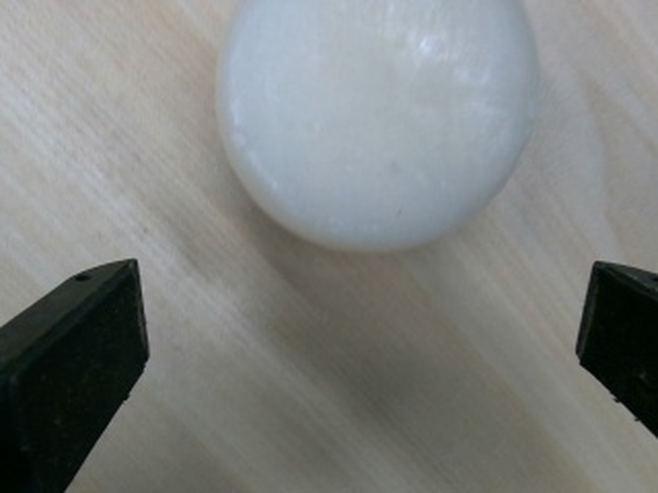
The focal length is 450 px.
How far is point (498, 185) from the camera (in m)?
0.092
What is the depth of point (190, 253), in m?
0.125
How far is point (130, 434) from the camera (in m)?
0.135
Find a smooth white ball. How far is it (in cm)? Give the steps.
Pixel: (379, 89)
Edges: (221, 125), (531, 125)
Apparent span = 531 - 221 = 310 px
Physical span ≈ 6.3 cm
Depth = focal length × physical span / apparent span = 450 × 6.3 / 310 = 9.1 cm
